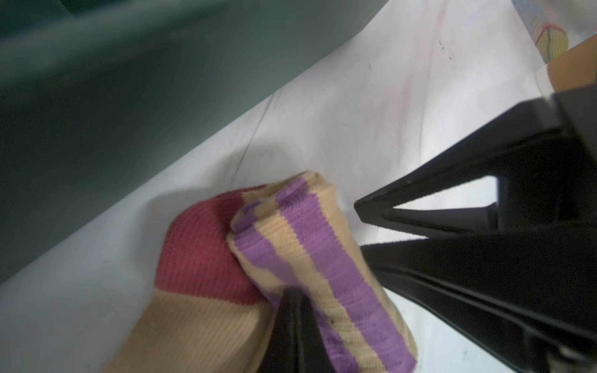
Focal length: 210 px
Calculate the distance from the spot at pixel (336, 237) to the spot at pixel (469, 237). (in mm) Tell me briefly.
distance from the spot at pixel (336, 237) to the spot at pixel (469, 237) is roughly 41 millimetres

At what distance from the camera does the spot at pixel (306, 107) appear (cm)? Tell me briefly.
The distance between the lens and the spot at pixel (306, 107) is 13.6 centimetres.

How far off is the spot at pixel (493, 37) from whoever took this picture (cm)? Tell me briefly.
Measured from the camera, the spot at pixel (493, 37) is 28.3 centimetres away.

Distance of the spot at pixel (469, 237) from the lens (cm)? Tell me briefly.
The spot at pixel (469, 237) lies at roughly 6.2 centimetres from the camera.

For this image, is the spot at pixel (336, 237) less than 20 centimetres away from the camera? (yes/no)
Yes.

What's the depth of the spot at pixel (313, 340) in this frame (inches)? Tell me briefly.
Relative to the camera, the spot at pixel (313, 340) sits at a depth of 2.6 inches.

